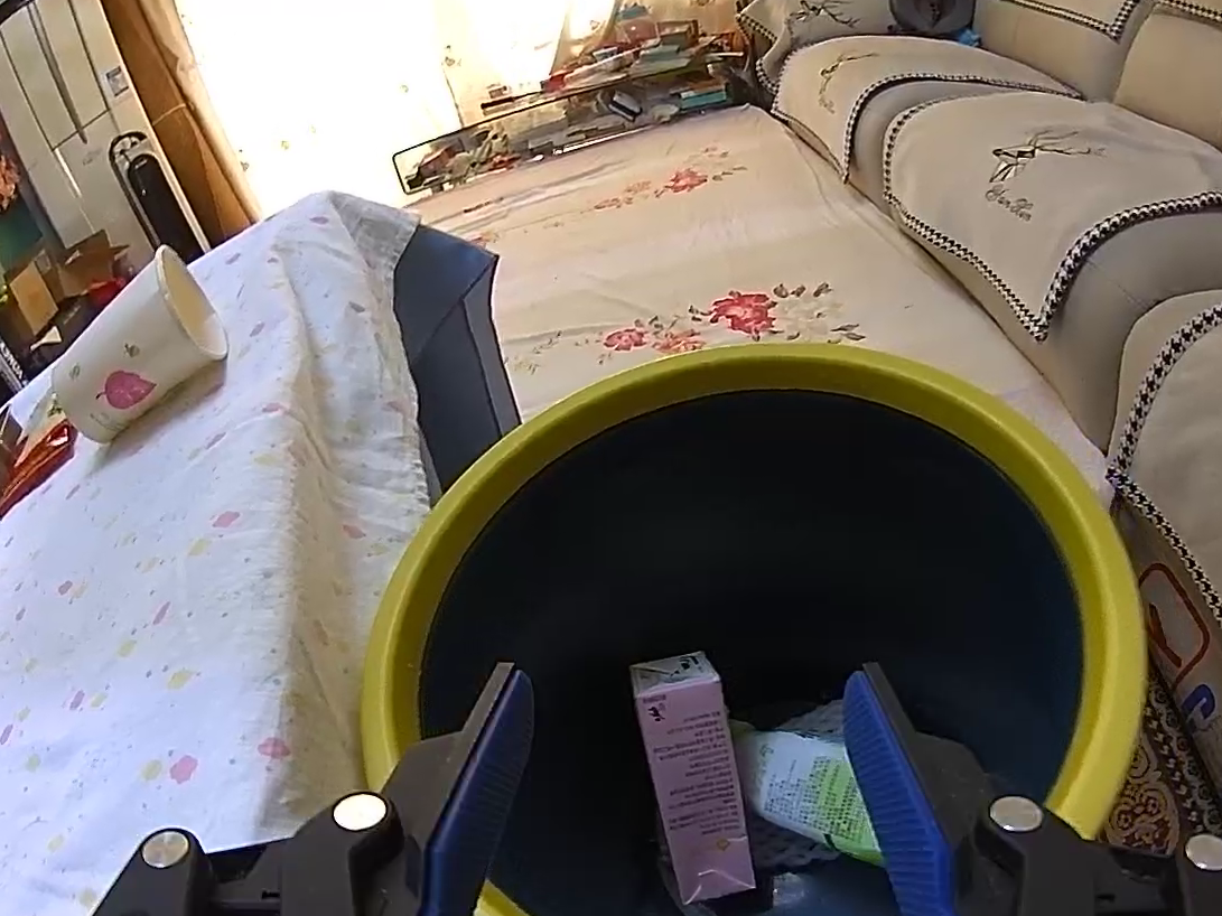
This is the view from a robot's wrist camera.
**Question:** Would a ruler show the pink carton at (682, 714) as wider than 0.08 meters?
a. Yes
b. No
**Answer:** b. No

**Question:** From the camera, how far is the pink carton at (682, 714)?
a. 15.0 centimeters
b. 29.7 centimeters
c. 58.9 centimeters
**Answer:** b. 29.7 centimeters

